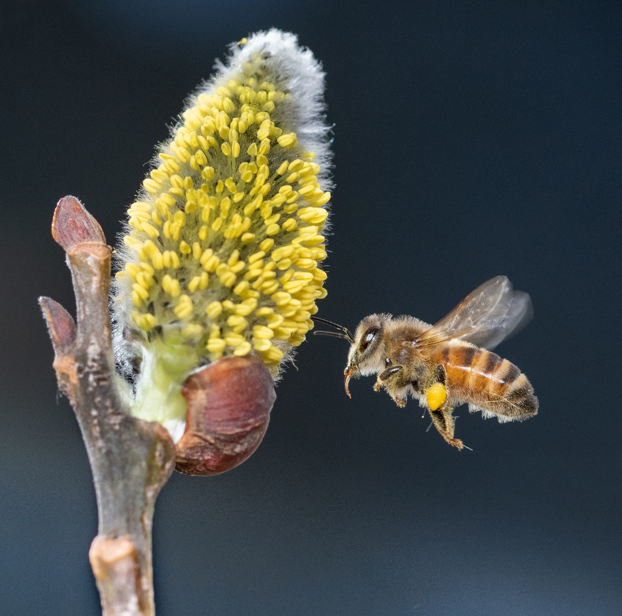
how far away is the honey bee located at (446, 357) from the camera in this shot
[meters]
approx. 0.069 m
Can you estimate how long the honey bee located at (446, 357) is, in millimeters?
approx. 15 mm
